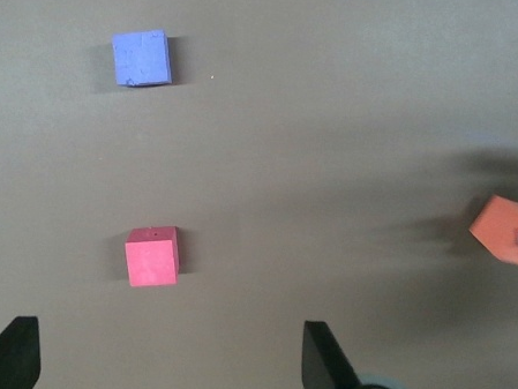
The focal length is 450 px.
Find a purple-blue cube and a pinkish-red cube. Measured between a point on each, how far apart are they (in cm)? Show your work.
Purple-blue cube: pixel (141, 58), depth ≈ 52.0 cm
Pinkish-red cube: pixel (152, 257), depth ≈ 56.3 cm
Gap in the image plane ≈ 24.0 cm
Depth gap = 56.3 − 52.0 = 4.3 cm
Straight-line distance = √(gap in the image plane² + depth gap²) = √(24.0² + 4.3²) = 24.4 cm
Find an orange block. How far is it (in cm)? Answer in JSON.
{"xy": [512, 231], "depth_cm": 54.8}
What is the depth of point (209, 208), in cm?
61.0
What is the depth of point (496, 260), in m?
0.62
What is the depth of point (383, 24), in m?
0.57
